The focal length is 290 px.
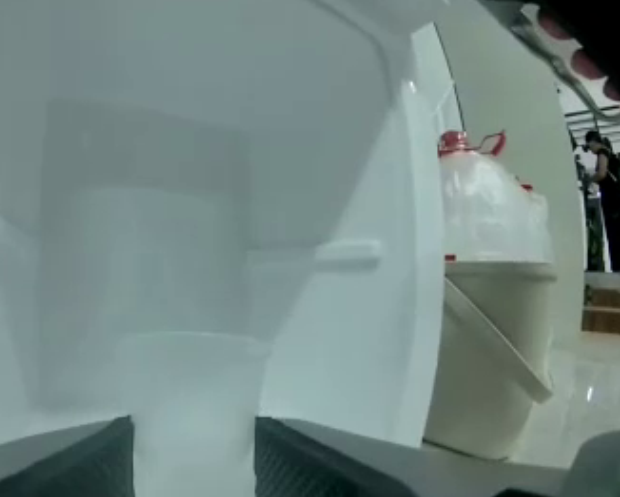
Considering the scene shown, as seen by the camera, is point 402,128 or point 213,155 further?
point 213,155

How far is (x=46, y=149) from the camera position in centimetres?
14.8

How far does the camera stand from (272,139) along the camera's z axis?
9.66 inches

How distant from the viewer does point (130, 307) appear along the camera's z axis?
0.195m

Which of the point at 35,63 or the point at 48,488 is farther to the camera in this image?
the point at 35,63

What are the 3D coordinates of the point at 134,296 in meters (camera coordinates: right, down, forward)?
(-0.139, 0.037, 0.198)

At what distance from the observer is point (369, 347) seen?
0.210m

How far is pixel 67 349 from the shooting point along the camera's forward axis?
15.6 centimetres

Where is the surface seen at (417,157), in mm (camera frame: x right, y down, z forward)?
(72, -59, 197)

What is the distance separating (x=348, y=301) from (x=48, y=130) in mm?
262

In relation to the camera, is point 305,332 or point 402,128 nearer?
point 402,128

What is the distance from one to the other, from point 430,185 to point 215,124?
0.567 feet

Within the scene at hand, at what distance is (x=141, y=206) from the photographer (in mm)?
205

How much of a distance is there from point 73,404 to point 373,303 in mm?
246

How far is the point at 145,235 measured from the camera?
8.17 inches

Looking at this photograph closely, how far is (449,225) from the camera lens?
569mm

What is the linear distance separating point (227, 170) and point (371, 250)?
139 millimetres

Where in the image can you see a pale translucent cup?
[191, 410]
